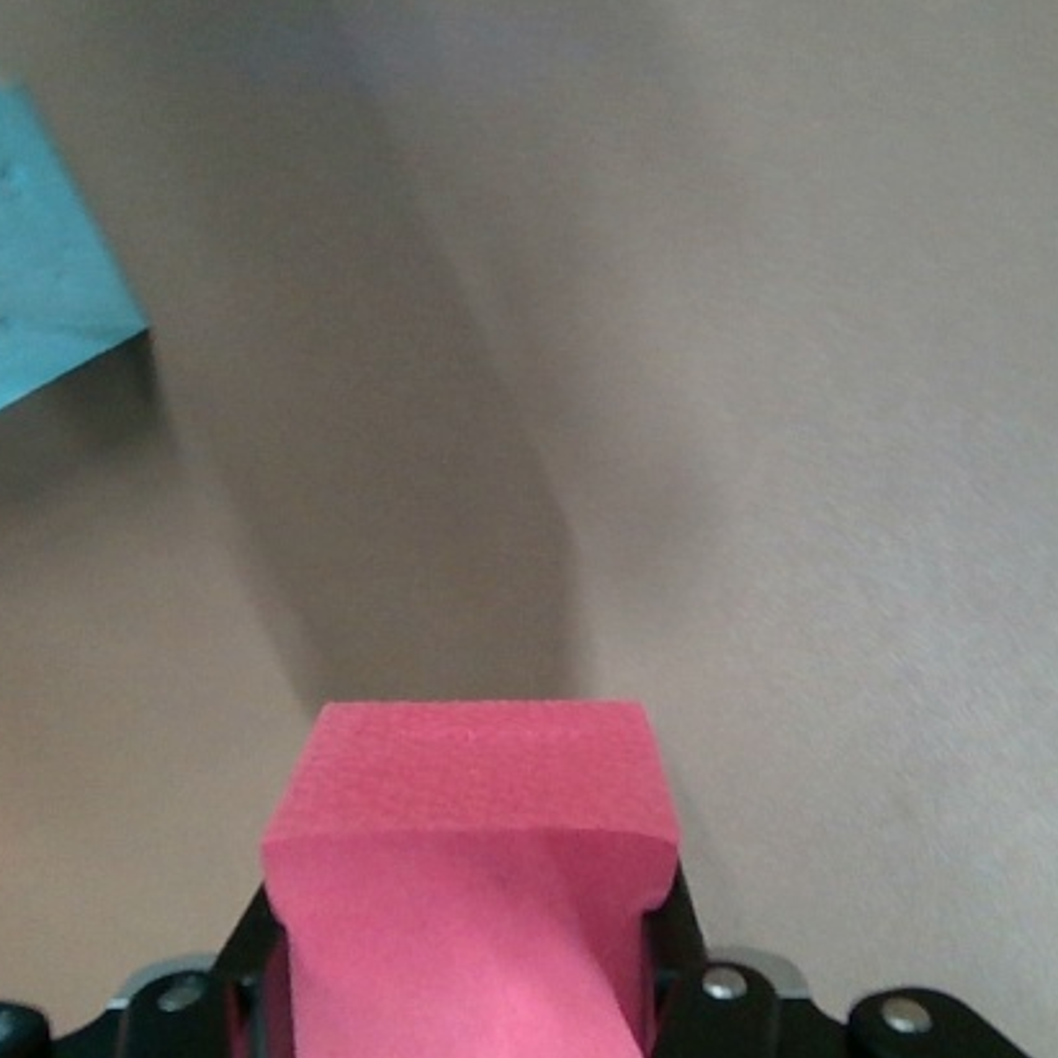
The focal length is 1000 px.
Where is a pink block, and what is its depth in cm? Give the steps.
Pixel: (472, 858)
Edges: (284, 922), (639, 922)
Apparent span = 639 − 284 = 355 px
True span ≈ 4.7 cm
Depth = focal length × true span ÷ apparent span = 1000 × 4.7 ÷ 355 = 13.2 cm
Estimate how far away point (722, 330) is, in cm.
21.5
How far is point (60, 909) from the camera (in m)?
0.273
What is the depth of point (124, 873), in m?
0.267
